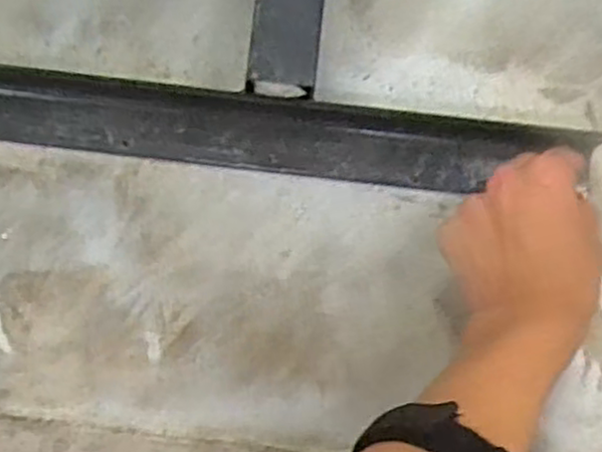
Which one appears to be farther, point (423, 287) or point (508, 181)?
point (423, 287)

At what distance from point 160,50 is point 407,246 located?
0.207 metres

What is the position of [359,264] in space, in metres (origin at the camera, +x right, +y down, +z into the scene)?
(0.037, 0.024, 0.454)

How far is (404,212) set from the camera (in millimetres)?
460

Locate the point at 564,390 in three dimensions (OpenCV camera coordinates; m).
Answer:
(0.162, 0.101, 0.447)

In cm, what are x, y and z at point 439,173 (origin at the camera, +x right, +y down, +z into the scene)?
(8.8, -3.3, 46.2)

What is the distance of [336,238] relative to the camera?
456mm

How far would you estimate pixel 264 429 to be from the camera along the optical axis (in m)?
0.435

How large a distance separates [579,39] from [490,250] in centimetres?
18.8

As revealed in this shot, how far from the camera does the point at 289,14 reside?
0.409 metres

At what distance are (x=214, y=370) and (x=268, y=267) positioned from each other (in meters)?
0.072

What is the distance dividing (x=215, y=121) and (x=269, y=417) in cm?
18.8

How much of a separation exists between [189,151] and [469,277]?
0.192m

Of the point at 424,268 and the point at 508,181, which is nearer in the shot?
the point at 508,181

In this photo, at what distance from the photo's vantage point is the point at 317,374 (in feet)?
1.454

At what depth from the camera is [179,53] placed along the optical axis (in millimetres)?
474

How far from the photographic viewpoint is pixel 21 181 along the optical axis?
454 millimetres

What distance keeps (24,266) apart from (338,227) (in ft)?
0.656

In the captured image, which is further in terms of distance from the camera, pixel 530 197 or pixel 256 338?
pixel 256 338

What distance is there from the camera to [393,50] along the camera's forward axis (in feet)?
1.567

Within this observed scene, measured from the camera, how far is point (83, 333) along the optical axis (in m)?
0.442
